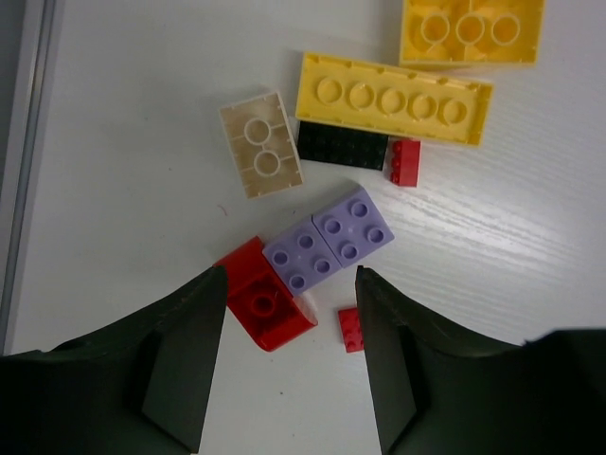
> In the image, to move the small red plate near column 350, row 329 to the long yellow brick near column 393, row 98, is the direction down or up?
1: up
2: down
1
> If the long yellow brick near column 393, row 98 were picked up and set down at the red brick near column 265, row 299, which way would it have moved across the image: left or right?
1: left
2: right
1
> Is 120 mm of forward travel too little to carry the fingertips to the point where they line up with the cream brick near column 260, row 144?
1: No
2: Yes
1
> To bring the cream brick near column 260, row 144 to the long yellow brick near column 393, row 98, is the motion to the right or to the left in the image?
1: right
2: left
1
> If someone slid the red brick near column 265, row 299 over to the long yellow brick near column 393, row 98, would it travel up or down in the frame?
1: up
2: down
1
